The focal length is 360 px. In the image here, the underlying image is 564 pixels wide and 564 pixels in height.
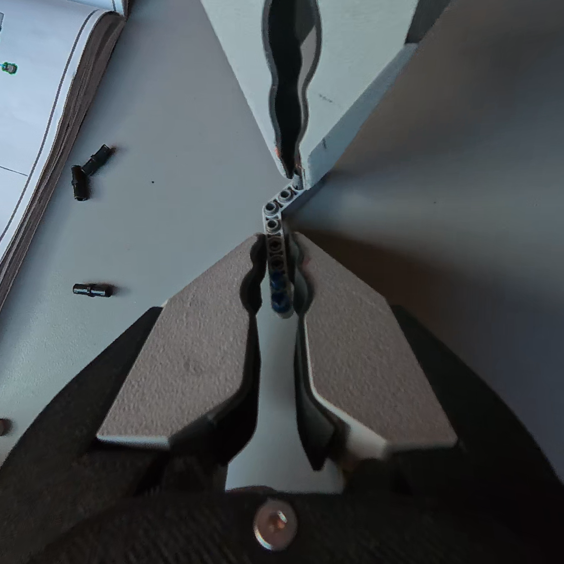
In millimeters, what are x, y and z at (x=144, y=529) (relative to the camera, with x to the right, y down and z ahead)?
(-19, 34, 50)

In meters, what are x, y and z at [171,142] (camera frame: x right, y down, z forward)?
(-0.052, -0.066, 0.167)

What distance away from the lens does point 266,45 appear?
0.10 metres

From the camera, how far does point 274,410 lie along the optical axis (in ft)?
0.48

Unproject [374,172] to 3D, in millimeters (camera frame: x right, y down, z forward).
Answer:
(39, -47, 154)

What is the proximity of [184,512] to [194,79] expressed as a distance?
178 millimetres

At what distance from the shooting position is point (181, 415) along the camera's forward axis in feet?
0.23

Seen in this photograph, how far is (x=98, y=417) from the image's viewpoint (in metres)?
0.07

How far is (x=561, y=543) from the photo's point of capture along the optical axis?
0.174ft

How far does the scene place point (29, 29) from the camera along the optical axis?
0.17 meters

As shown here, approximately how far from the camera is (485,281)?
0.14m

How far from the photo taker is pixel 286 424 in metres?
0.14

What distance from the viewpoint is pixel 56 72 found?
0.16m
